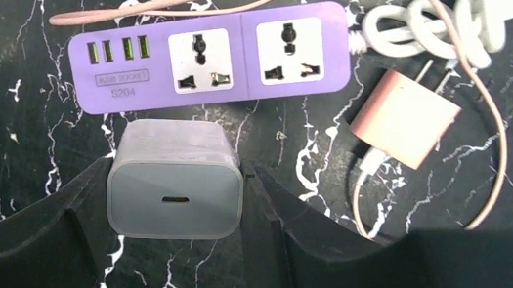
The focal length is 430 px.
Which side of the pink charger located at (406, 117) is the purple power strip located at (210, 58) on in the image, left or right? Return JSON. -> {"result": "left"}
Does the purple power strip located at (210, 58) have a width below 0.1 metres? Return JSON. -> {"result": true}
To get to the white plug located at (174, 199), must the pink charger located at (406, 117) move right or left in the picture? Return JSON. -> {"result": "left"}
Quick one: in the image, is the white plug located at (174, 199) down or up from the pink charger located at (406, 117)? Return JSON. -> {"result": "down"}
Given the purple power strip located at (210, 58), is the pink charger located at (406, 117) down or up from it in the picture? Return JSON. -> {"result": "down"}
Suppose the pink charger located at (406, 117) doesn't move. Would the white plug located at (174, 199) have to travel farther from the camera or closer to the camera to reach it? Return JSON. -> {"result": "farther"}
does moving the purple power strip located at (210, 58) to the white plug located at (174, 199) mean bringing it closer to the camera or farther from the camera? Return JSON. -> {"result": "closer"}
